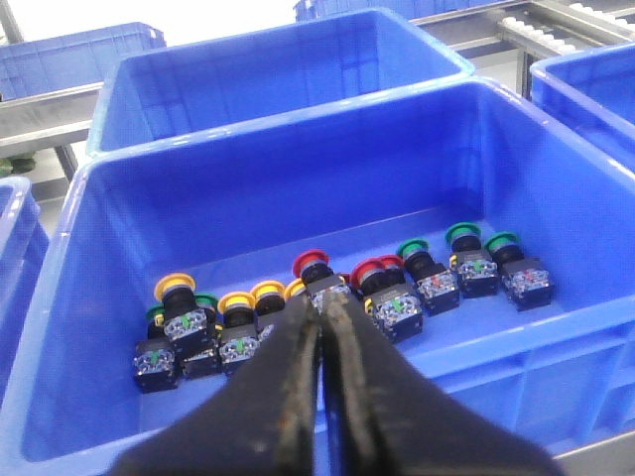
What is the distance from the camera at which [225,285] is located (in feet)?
1.768

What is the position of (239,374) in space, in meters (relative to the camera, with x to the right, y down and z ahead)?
(-0.013, 0.026, 0.080)

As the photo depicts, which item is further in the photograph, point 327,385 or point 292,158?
point 292,158

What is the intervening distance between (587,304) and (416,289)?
0.484 ft

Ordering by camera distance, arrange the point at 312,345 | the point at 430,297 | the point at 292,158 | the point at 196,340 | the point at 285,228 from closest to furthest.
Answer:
the point at 312,345 < the point at 196,340 < the point at 430,297 < the point at 292,158 < the point at 285,228

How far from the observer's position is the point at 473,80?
511 millimetres

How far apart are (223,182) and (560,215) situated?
0.323 meters

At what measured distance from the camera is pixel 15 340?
0.358 metres

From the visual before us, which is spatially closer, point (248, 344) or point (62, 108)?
point (248, 344)

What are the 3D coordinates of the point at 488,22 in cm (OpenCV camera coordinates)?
(40.9, -46.6, 117.9)

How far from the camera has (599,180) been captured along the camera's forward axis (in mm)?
371

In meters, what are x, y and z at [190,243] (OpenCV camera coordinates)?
(-0.143, 0.031, 0.546)

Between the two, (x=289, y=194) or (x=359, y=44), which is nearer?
(x=289, y=194)

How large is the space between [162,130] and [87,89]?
0.388 metres

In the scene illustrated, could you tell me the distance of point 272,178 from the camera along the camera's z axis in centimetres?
52.1

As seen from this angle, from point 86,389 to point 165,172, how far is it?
22.2 cm

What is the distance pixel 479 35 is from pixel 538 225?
869 millimetres

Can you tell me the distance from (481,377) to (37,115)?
42.75 inches

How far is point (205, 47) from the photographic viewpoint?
740 millimetres

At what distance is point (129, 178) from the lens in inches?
19.01

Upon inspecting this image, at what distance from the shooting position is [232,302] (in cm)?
47.8

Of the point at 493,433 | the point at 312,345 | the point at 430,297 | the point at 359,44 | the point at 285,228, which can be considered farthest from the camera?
the point at 359,44

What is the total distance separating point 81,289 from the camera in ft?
1.232
